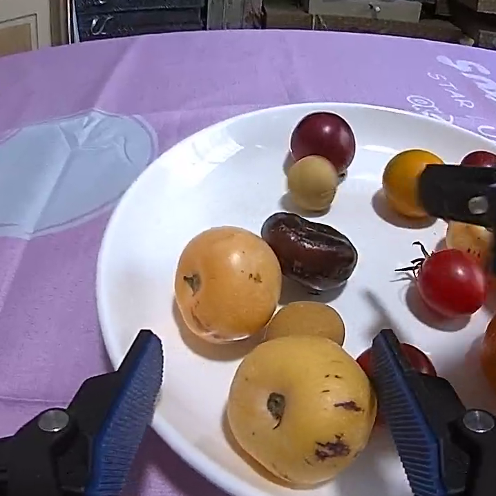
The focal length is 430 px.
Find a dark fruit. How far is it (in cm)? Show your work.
Pixel: (321, 133)
Edges: (294, 131), (355, 148)
Span in the image = √((355 − 294)² + (148 − 131)²) = 63 px
Real span ≈ 3.7 cm
Distance from the camera = focal length × real span ÷ span in the image = 430 × 3.7 ÷ 63 = 25.3 cm
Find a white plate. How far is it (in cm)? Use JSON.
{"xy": [222, 177], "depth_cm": 23.9}
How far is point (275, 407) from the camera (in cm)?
11.2
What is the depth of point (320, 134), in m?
0.238
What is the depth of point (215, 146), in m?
0.243
